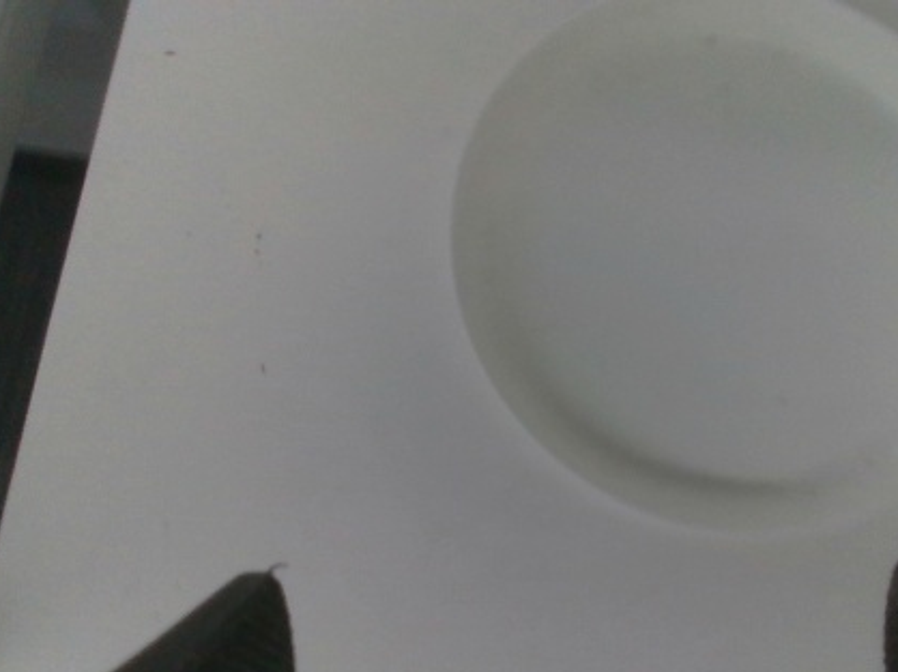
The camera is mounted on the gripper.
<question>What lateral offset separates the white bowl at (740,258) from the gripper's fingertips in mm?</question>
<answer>59 mm right</answer>
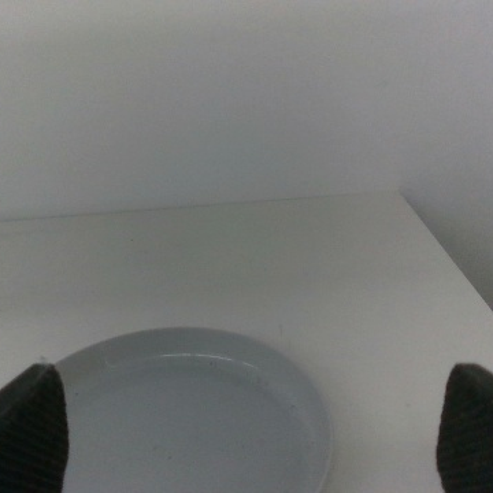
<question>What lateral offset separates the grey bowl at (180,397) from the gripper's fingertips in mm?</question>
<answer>33 mm left</answer>
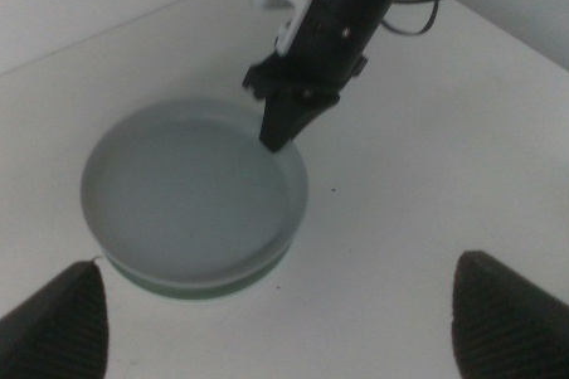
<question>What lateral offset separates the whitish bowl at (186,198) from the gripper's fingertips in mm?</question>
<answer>69 mm left</answer>
